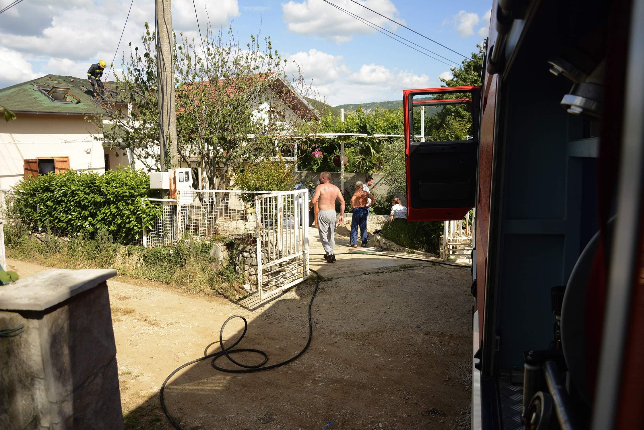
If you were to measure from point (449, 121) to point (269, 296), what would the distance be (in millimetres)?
13670

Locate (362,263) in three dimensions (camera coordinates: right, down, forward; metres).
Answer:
(0.81, 0.96, 9.77)

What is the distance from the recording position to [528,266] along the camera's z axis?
3047 millimetres

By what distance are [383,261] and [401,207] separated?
3.47m

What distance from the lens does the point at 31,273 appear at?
905cm

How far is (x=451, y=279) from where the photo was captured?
8.20 metres

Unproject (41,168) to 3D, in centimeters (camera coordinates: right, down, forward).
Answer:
(-910, -150, 1611)

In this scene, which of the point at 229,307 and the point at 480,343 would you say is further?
the point at 229,307

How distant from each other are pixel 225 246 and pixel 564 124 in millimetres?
6065

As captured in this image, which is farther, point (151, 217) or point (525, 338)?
point (151, 217)

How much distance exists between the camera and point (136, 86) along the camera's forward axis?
10531 mm

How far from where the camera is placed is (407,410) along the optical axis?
4238 millimetres

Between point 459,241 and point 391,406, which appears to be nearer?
point 391,406

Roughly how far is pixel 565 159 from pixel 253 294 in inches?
217

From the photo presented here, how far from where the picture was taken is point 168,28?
895cm

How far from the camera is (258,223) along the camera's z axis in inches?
277

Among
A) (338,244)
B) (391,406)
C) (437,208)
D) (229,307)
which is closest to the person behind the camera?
(391,406)

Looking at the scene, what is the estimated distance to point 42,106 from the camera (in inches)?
631

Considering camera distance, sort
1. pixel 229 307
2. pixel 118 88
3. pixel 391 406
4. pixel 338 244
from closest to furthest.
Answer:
pixel 391 406 → pixel 229 307 → pixel 118 88 → pixel 338 244

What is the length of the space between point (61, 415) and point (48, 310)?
0.57 meters

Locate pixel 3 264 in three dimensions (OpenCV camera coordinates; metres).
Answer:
(-5.14, 0.80, 8.00)

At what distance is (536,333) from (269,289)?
16.7 ft

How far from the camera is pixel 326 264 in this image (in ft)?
32.0
